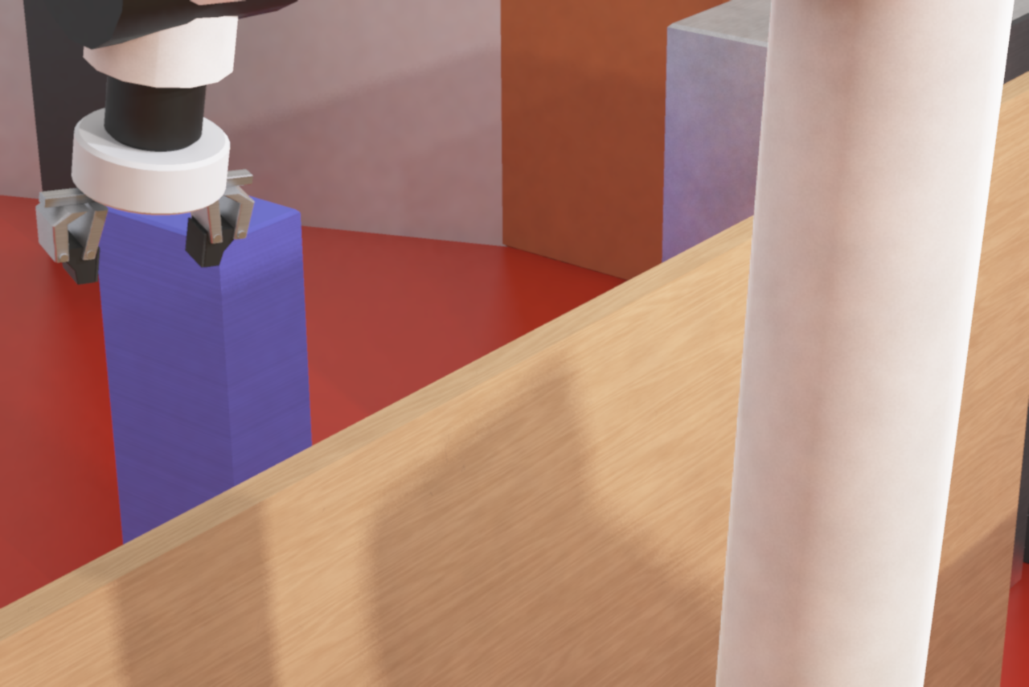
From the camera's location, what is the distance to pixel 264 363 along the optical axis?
8.118ft

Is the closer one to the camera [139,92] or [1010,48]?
[139,92]

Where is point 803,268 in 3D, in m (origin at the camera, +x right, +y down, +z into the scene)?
(0.097, -0.025, 0.735)

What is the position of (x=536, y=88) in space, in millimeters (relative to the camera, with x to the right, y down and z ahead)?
(38, -442, 3795)

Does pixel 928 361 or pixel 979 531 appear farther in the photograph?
pixel 979 531

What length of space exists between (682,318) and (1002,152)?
0.40 meters

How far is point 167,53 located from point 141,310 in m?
1.41

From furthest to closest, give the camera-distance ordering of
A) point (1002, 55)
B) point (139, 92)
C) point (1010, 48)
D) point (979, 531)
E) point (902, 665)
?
point (1010, 48) → point (979, 531) → point (139, 92) → point (902, 665) → point (1002, 55)

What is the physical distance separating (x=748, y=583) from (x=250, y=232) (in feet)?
5.44

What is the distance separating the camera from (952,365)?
2.479ft

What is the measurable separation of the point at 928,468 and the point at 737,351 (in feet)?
1.81

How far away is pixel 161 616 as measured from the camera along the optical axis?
970 mm

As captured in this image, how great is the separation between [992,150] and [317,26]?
324.2 centimetres

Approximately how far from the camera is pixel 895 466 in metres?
0.76

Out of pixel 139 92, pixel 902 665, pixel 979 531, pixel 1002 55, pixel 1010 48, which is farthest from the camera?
pixel 1010 48

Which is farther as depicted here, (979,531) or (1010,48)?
(1010,48)

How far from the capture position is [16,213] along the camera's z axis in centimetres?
413.6

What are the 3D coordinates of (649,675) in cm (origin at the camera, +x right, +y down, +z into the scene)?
(8.3, 20.2, 133.6)

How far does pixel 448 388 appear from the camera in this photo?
1114mm

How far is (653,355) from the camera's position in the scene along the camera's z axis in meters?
1.25

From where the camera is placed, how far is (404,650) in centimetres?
112.4

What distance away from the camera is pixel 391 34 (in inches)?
152.13

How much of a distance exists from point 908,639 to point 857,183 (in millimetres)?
186
